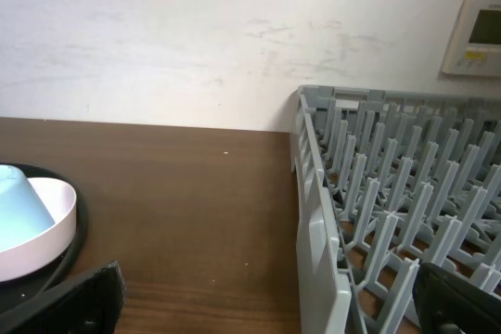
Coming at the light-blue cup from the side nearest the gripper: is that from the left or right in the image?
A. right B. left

A.

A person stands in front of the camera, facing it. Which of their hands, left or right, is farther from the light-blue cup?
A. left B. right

A.

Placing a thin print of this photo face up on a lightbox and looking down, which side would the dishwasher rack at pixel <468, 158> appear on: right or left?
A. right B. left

A.

